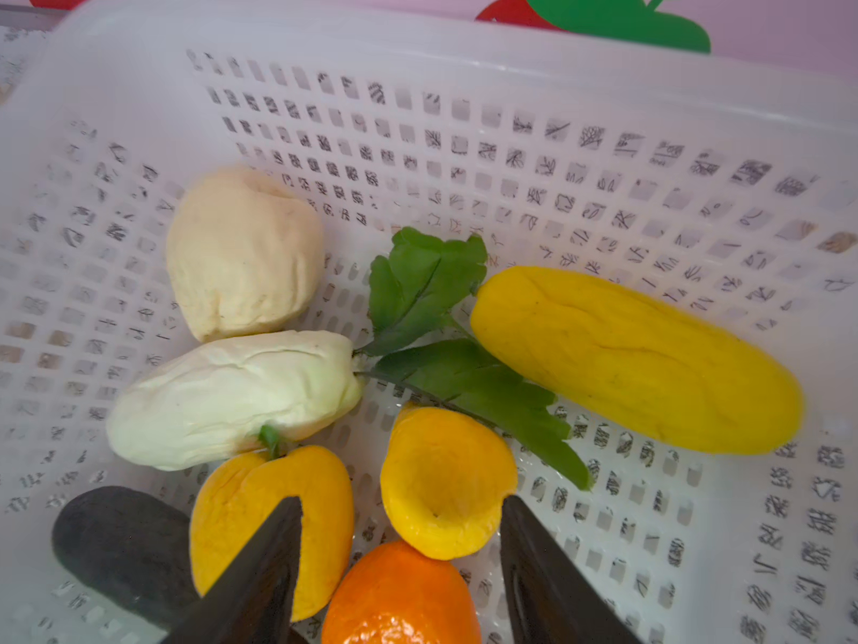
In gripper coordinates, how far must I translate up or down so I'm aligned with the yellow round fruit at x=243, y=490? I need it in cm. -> 2.9 cm down
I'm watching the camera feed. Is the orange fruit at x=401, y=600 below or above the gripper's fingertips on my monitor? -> below
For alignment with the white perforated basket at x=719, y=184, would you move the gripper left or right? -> right
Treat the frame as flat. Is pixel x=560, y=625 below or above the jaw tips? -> below
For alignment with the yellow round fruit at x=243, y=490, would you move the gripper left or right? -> left
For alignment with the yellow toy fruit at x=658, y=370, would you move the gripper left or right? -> right
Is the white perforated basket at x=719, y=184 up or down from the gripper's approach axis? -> up
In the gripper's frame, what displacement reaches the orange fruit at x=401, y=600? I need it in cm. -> 0.1 cm right, 6.0 cm down, 1.2 cm forward
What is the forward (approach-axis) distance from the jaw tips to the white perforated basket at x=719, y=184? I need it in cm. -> 4.9 cm
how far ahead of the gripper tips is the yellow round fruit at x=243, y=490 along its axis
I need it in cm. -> 3.1 cm
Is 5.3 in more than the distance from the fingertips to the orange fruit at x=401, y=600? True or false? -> true
